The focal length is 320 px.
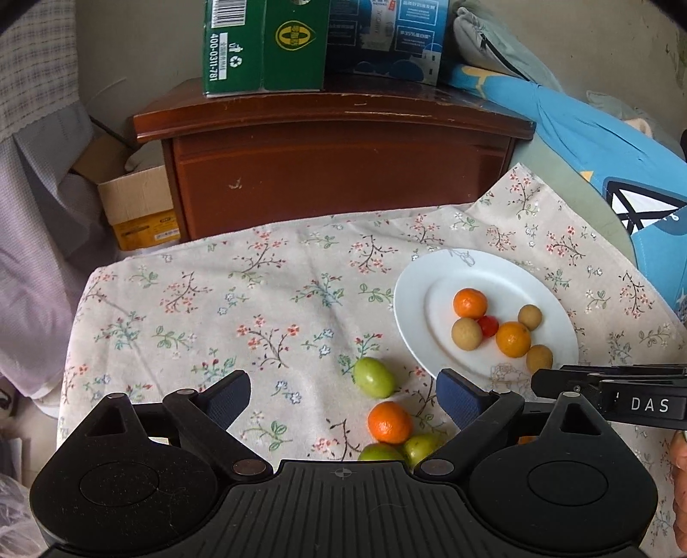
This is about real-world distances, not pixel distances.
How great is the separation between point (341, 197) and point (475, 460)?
1.142 ft

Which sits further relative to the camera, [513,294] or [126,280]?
[513,294]

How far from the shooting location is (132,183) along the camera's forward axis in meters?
0.373

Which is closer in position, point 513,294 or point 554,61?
point 513,294

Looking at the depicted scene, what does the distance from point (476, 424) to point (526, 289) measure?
0.310m

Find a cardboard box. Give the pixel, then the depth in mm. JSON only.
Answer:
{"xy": [137, 206], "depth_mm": 393}

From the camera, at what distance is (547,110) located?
1.051ft

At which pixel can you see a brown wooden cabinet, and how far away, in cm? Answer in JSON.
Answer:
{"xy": [334, 171], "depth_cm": 34.4}

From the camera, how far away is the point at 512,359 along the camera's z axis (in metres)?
0.265

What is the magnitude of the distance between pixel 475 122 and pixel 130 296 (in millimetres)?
440

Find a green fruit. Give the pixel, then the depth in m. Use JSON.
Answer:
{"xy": [375, 377], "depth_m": 0.226}

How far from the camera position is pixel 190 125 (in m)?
0.241

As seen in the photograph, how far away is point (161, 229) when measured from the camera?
451 millimetres

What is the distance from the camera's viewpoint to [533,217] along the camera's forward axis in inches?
15.12

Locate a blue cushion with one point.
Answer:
(601, 142)

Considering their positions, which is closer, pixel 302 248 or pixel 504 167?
pixel 302 248

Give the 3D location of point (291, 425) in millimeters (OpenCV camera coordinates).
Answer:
(-38, 93, 216)

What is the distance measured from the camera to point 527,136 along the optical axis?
0.362 metres

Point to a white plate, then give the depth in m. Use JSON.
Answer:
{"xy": [411, 309], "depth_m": 0.290}

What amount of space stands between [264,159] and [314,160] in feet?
0.180

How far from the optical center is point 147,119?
22.3 cm

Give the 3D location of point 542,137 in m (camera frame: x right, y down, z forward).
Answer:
(0.279, -0.223, 0.347)
